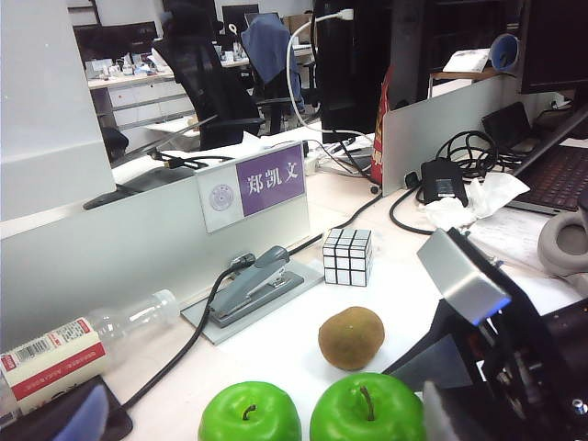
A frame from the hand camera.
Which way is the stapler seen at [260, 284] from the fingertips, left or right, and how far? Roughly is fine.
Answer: About 5 centimetres to the left.
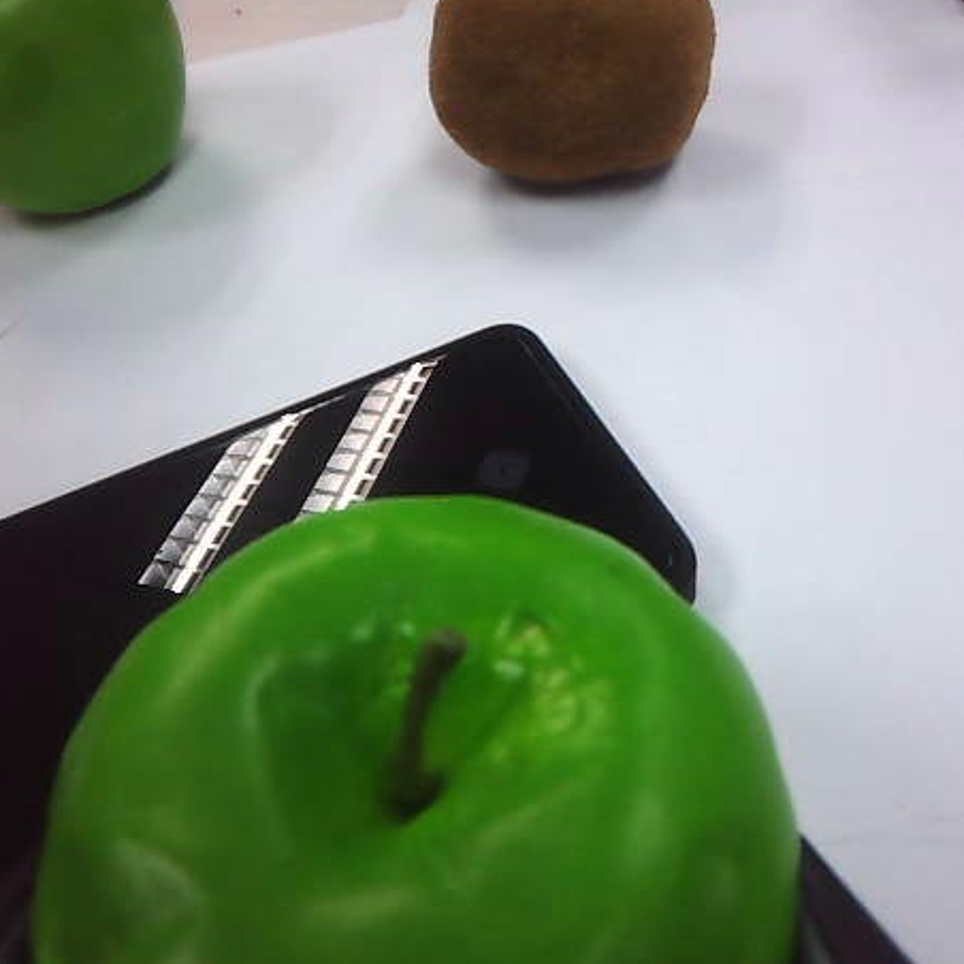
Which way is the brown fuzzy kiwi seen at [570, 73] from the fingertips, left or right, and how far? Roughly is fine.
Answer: About 2 centimetres to the right.
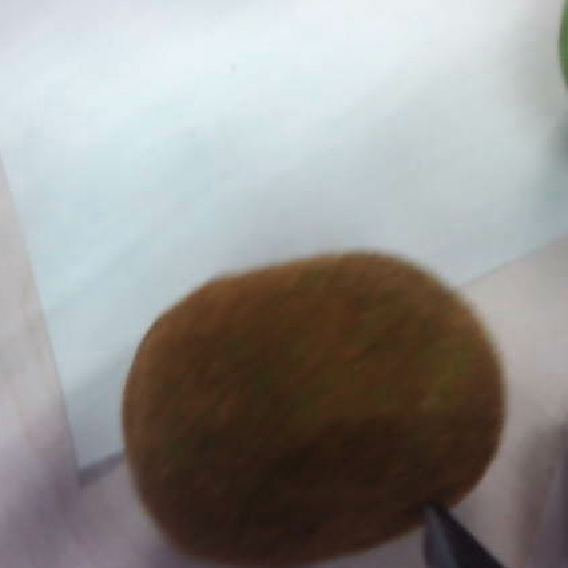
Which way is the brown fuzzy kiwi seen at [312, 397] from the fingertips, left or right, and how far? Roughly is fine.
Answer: About 2 centimetres to the right.
